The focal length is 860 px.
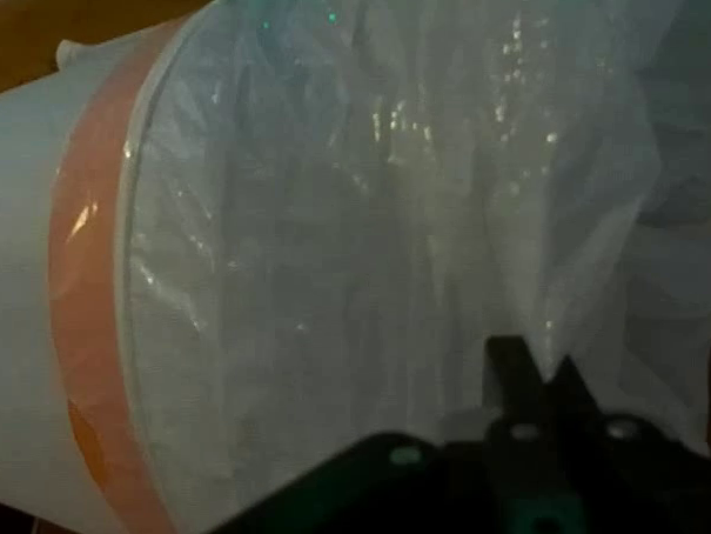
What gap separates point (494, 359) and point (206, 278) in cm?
8.5

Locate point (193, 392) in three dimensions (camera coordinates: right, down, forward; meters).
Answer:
(-0.040, 0.031, 0.215)

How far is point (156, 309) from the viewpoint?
21.7 cm

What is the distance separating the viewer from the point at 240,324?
0.21 metres

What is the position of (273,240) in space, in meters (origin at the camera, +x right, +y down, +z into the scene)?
(-0.020, -0.006, 0.209)

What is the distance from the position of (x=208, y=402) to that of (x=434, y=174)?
0.08m

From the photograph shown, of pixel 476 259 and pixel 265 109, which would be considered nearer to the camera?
pixel 476 259

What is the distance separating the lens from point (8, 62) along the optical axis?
46.7 cm

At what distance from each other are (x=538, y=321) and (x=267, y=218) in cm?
7.4

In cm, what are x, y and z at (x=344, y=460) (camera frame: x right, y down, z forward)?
(-0.1, 2.7, 11.9)

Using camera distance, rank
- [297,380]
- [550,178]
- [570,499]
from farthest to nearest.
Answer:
[297,380] → [550,178] → [570,499]

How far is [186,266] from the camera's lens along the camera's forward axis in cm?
21.5

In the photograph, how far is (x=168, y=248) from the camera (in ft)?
0.71

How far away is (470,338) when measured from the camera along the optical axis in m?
0.18

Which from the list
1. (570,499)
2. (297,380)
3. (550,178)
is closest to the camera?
(570,499)

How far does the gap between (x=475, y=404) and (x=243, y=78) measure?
0.334 ft

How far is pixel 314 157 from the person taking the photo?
20.8 centimetres

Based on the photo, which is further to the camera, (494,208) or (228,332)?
(228,332)

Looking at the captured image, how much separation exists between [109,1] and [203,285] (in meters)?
0.27

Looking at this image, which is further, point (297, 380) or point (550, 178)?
point (297, 380)

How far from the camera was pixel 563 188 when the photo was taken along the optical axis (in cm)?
17.4

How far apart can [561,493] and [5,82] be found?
44.4cm

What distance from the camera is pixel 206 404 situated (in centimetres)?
21.4
